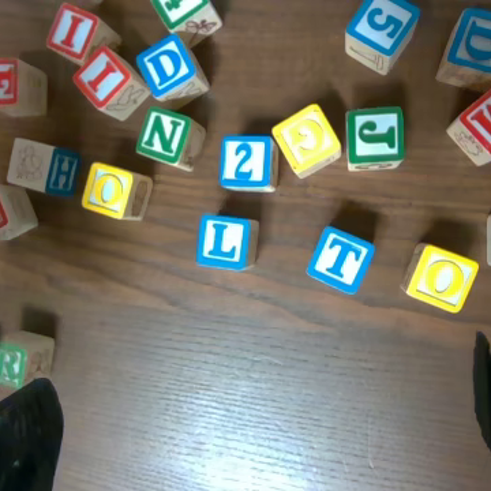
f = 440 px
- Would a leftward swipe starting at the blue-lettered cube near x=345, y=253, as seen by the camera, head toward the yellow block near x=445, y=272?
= no
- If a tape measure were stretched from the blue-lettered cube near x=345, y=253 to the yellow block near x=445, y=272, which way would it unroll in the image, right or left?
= right
